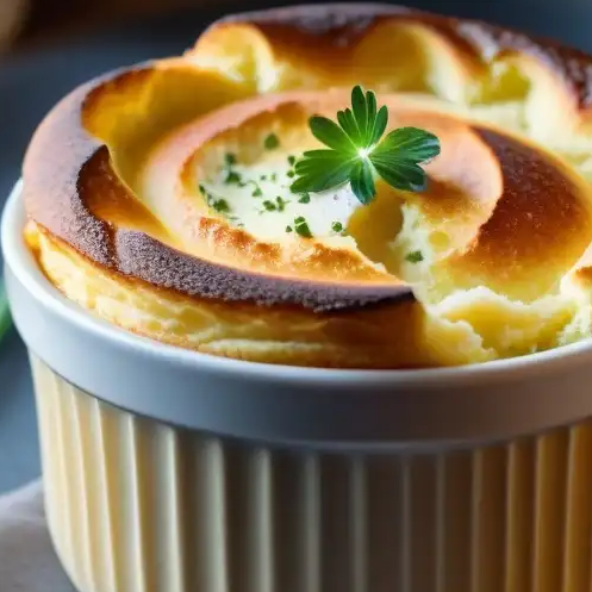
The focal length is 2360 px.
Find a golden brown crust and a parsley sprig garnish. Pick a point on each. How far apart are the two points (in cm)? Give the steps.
Golden brown crust: at (473, 229), depth ≈ 31.0 cm
Parsley sprig garnish: at (365, 151), depth ≈ 31.9 cm
Difference in the image plane ≈ 1.8 cm
Depth difference = 31.9 - 31.0 = 0.9 cm
Distance = sqrt(difference in the image plane^2 + depth difference^2) = sqrt(1.8^2 + 0.9^2) = 2.0 cm
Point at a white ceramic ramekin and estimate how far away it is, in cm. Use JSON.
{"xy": [368, 490], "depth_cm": 30.0}
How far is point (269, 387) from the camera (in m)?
0.292
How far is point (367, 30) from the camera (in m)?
0.356
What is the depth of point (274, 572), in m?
0.307
